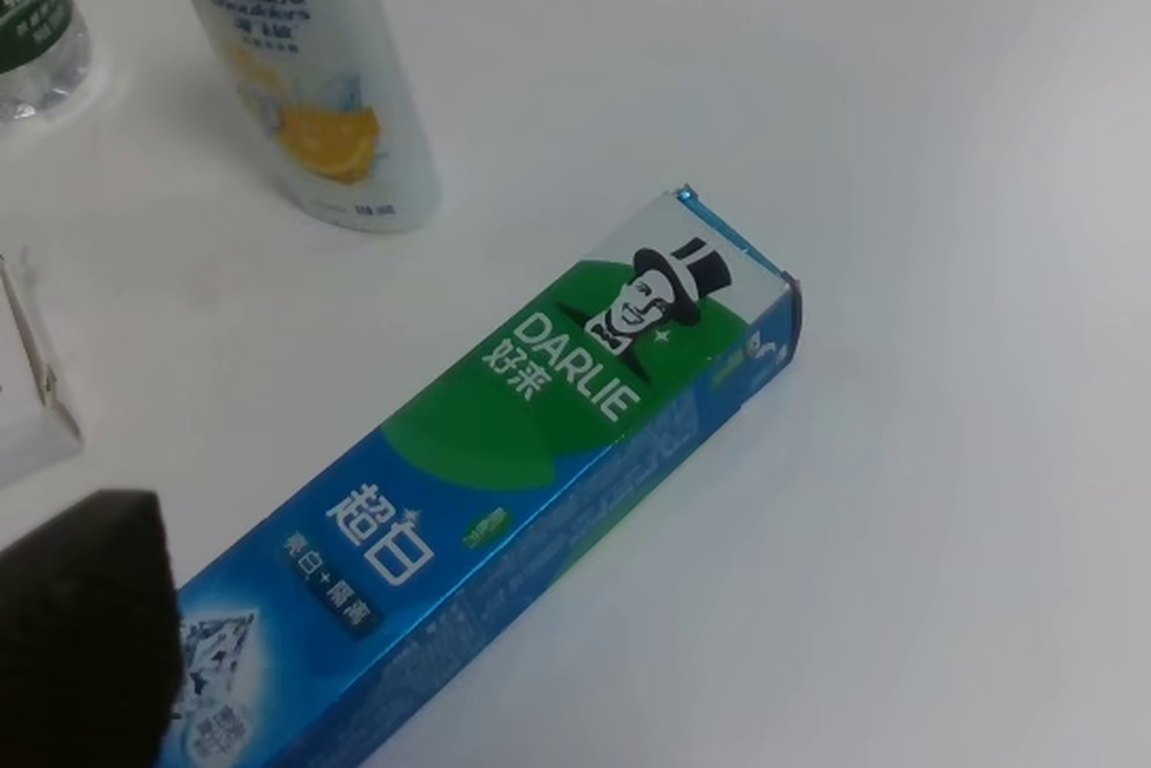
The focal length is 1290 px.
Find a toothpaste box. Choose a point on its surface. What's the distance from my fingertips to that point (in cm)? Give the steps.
Where the fingertips would meet: pixel (708, 584), depth: about 12.0 cm
Toothpaste box: pixel (508, 474), depth: about 36.8 cm
Ahead = object depth - fingertip depth = 36.8 - 12.0 = 24.8 cm
Right of the fingertips: about -5.2 cm
Down from the fingertips: about 3.0 cm
Total distance = sqrt(ahead^2 + right^2 + down^2) = sqrt(24.8^2 + (-5.2)^2 + 3.0^2) = 25.5 cm
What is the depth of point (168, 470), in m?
0.42
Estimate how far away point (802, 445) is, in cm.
41.9
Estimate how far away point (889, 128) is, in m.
0.50
